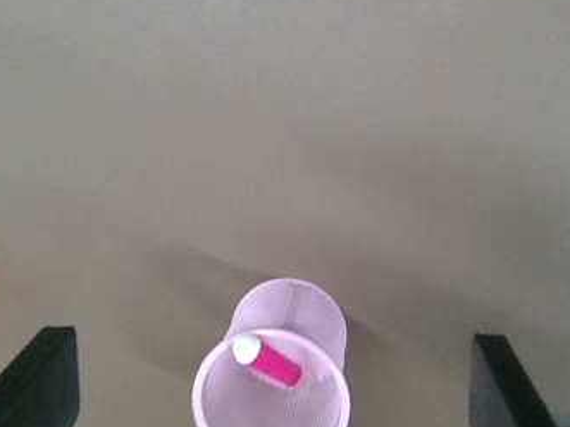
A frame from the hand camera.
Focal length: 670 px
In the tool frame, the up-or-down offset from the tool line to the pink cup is 0.148 m down.
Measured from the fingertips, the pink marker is 0.203 m away.
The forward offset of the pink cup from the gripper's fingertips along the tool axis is 0.278 m.
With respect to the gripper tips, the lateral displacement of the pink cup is 0.021 m left.
